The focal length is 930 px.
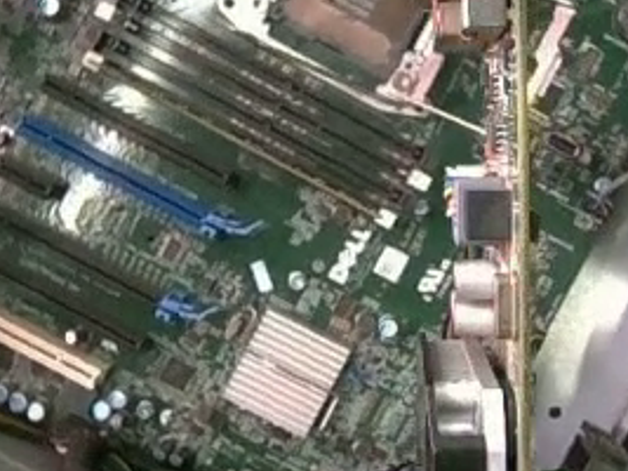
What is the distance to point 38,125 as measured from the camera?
0.41m

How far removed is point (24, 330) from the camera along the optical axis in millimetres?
410

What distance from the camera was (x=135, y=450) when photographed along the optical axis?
0.41 metres

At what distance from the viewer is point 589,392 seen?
0.42 meters

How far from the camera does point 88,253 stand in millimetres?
419

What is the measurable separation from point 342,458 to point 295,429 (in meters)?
0.03

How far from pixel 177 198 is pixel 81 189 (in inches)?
1.73

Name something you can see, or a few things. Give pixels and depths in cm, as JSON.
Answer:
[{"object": "gpu", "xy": [466, 432], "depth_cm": 13.3}, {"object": "motherboard", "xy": [215, 55], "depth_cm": 40.8}]

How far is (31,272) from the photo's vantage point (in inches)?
16.57

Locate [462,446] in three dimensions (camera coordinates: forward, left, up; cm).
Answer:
(13.1, -2.1, -3.0)

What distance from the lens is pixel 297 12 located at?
40.2 cm

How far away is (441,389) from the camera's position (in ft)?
0.46

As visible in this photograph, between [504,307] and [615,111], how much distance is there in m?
0.28

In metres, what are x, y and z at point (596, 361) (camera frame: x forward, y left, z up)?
(0.416, -0.130, -0.058)

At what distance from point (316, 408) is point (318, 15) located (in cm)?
17.0
